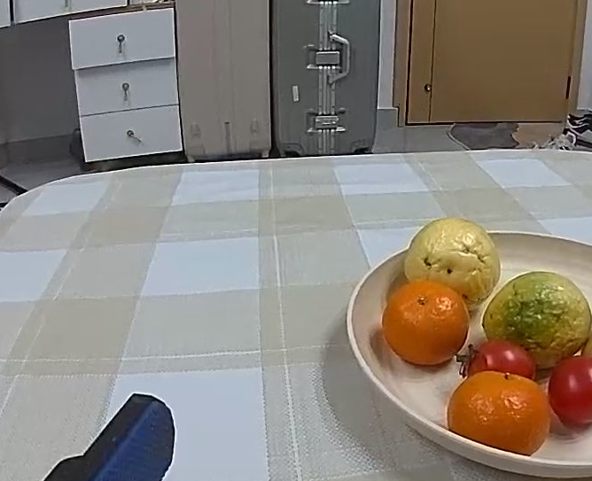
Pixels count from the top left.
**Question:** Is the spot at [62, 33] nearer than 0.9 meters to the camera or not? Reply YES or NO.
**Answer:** NO

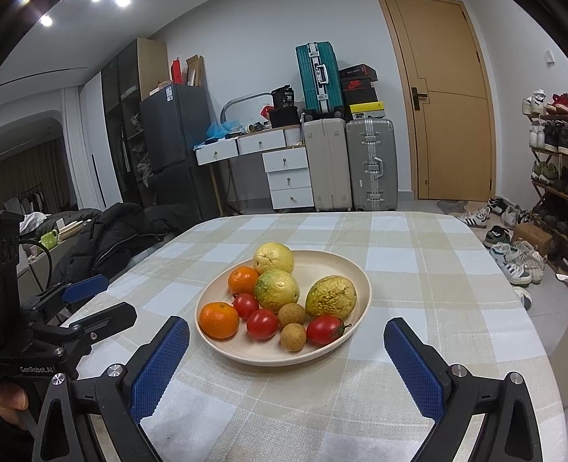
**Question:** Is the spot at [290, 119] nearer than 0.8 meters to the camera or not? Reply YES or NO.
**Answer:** NO

